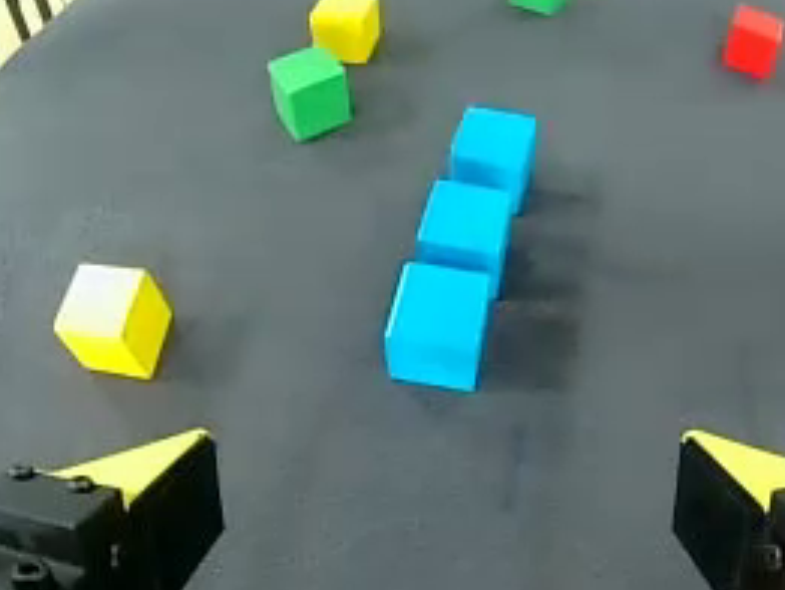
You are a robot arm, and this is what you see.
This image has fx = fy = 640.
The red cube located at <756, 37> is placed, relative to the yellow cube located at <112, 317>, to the right in this shot.
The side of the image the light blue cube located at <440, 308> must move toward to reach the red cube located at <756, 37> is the right.
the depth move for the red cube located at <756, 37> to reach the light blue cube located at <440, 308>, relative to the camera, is closer
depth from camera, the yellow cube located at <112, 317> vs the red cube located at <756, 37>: closer
